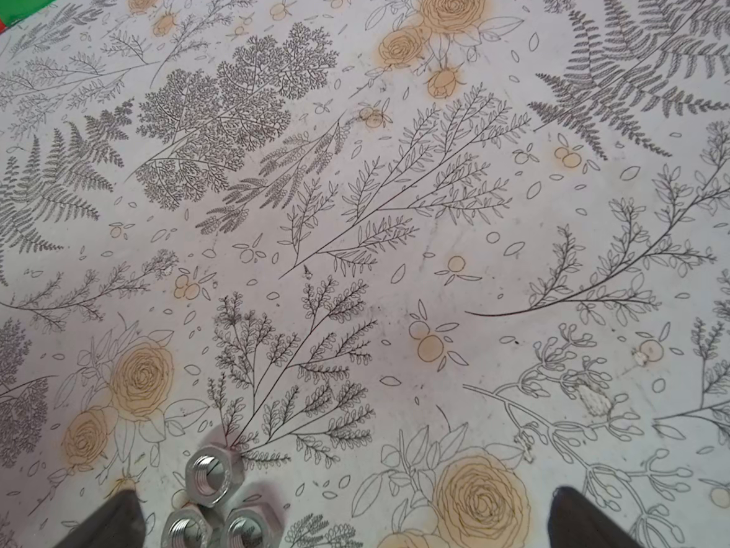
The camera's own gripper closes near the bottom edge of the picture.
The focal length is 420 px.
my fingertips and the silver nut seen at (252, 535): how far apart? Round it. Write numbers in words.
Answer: Twelve centimetres.
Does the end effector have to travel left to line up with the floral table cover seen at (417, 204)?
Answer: No.
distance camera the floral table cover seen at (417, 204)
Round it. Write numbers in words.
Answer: Twenty-three centimetres.
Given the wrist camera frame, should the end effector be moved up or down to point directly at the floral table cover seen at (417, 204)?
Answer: Up.
